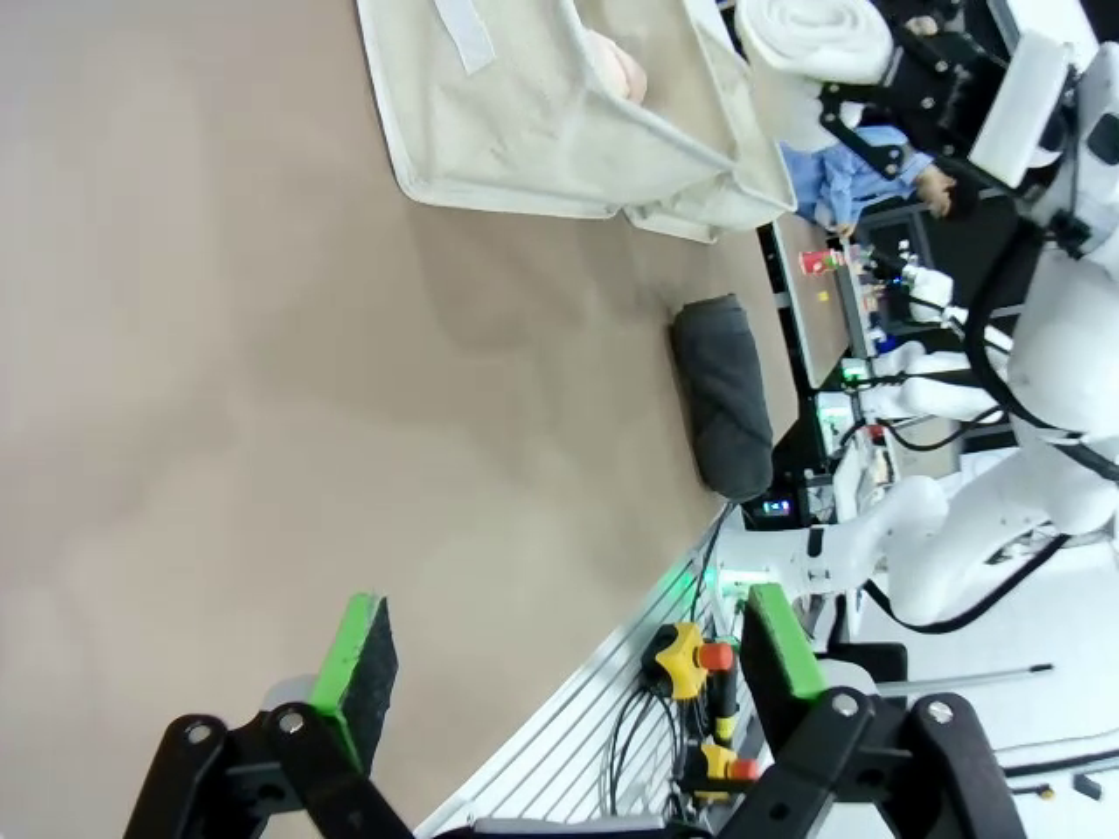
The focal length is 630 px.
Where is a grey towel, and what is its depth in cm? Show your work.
Pixel: (722, 394)
Edge pixels: (701, 299), (746, 500)
Size in the image = √((746 - 701)² + (500 - 299)²) = 206 px
True size ≈ 21.1 cm
Distance = focal length × true size / size in the image = 630 × 21.1 / 206 = 64.5 cm
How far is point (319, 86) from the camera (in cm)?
29.7
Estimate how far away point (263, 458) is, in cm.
24.9
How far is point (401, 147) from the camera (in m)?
0.336
